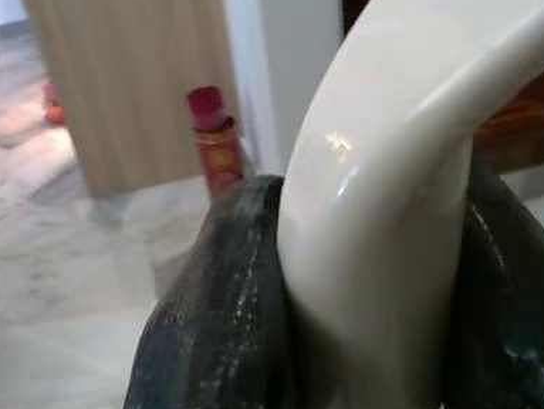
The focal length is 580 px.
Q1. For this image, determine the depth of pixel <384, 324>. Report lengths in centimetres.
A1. 6.3 centimetres

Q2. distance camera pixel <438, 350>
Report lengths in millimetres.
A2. 70 millimetres

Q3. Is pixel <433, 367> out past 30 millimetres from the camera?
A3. yes

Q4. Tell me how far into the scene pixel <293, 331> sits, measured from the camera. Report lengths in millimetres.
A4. 67 millimetres

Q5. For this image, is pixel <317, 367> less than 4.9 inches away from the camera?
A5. yes

